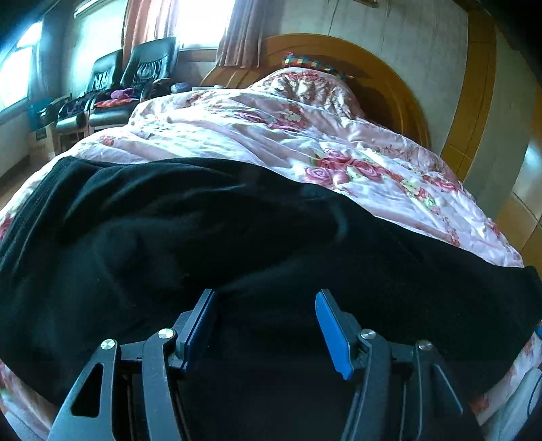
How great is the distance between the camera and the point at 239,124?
335 mm

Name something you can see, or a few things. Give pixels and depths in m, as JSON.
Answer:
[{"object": "pink floral quilt", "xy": [305, 142], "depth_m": 0.381}, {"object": "round wooden headboard", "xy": [389, 78], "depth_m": 1.165}]

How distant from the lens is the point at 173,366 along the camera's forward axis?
0.199 feet

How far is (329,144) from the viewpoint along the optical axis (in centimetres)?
43.3

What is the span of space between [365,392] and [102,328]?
13.4cm

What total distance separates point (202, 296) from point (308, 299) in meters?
0.065

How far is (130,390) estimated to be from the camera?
0.052m

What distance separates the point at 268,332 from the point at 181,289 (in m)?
0.057

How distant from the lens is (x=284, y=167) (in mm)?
325

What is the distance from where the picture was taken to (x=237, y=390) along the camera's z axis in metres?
0.089

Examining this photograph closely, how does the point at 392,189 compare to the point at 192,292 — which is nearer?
the point at 192,292

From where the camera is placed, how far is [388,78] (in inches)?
45.95

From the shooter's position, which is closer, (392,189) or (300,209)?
(300,209)

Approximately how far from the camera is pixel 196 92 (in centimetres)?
50.2

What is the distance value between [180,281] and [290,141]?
340mm

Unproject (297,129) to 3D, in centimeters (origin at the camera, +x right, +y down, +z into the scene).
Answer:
(8.2, -28.3, 49.5)

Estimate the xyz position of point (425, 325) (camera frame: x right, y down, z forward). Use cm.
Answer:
(13.2, 7.4, 12.5)

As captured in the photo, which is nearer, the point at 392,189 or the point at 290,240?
the point at 290,240
